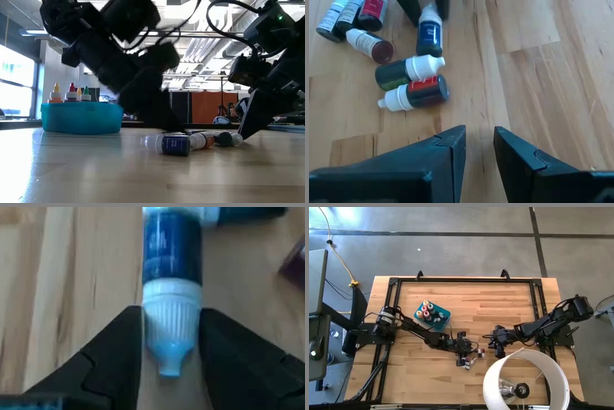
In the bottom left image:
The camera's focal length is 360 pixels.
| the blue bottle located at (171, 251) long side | 51mm. |
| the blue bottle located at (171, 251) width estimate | 17mm. |
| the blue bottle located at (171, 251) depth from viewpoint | 109mm. |
